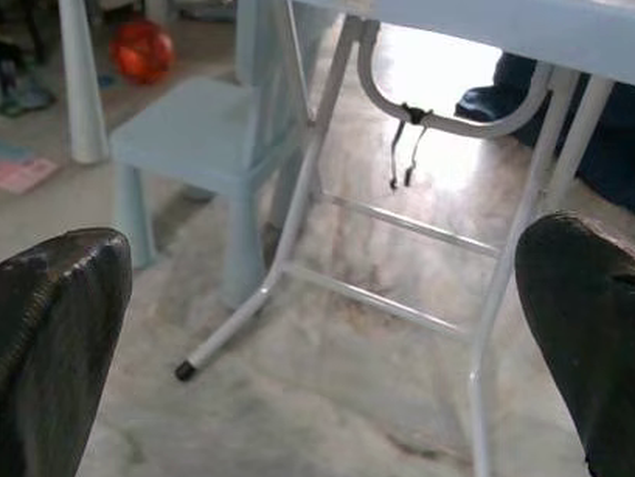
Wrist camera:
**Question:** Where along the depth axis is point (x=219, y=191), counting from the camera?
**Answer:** 39.9 in.

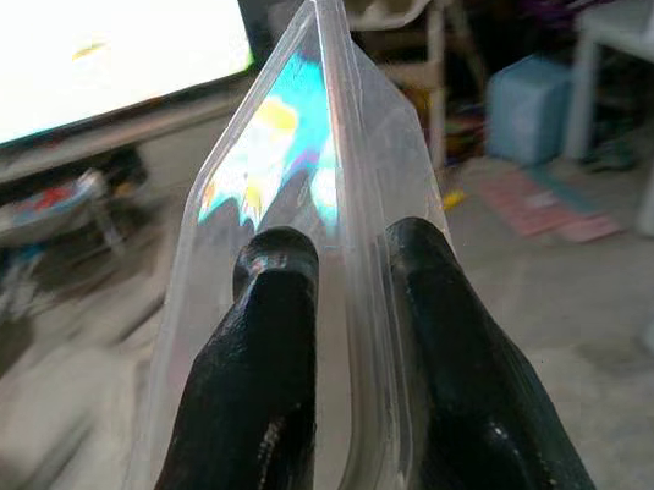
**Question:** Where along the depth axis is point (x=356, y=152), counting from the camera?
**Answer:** 4.4 in.

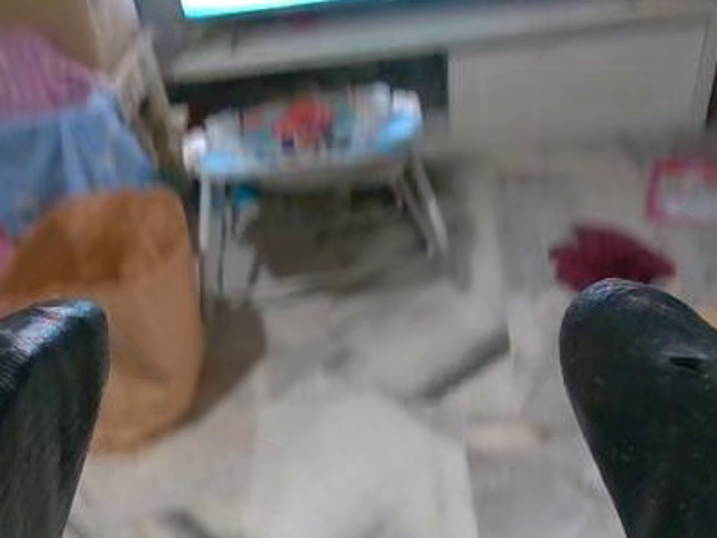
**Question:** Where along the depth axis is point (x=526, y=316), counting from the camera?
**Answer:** 50.0 in.

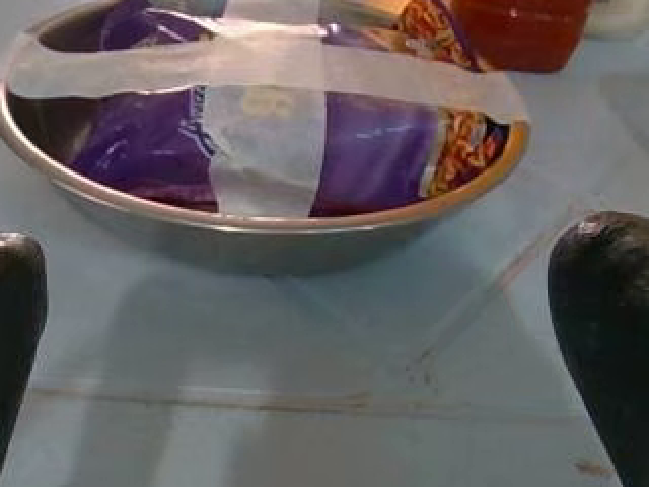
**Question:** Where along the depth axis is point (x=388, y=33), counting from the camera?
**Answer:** 11.5 in.

